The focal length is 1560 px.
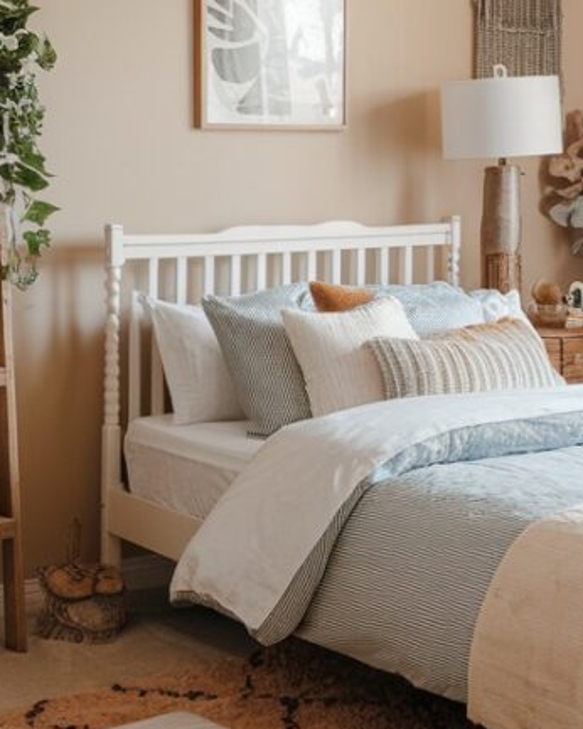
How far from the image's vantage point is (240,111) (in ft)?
15.2

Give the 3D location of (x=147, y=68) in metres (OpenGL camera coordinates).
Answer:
(-0.41, 0.85, -4.41)

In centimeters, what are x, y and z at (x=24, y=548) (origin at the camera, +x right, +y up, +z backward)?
(-72, -50, -426)

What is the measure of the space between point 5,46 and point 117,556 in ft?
4.71

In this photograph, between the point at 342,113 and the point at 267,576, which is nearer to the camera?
the point at 267,576

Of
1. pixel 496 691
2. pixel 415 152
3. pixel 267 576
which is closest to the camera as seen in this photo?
pixel 496 691

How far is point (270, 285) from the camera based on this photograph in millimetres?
4696

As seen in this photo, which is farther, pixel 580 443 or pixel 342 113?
pixel 342 113

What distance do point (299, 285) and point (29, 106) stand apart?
993 mm

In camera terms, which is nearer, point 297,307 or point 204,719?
point 204,719

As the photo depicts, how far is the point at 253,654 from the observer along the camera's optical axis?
3967 mm

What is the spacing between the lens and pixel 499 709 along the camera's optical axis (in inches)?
116

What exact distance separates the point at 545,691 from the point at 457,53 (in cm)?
283

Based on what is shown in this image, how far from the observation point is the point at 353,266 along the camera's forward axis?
4.93 meters

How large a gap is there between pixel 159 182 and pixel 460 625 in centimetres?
189

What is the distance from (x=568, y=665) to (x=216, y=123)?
7.37ft

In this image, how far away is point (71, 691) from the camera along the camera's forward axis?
12.2 feet

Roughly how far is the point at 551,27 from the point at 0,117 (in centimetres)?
234

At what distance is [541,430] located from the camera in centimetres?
361

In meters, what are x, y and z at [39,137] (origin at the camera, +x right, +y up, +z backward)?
(-0.69, 0.62, -4.22)

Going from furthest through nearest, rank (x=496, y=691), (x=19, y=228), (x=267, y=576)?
(x=19, y=228) → (x=267, y=576) → (x=496, y=691)

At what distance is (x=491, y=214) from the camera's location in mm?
4992

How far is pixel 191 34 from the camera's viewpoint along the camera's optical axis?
14.7 ft
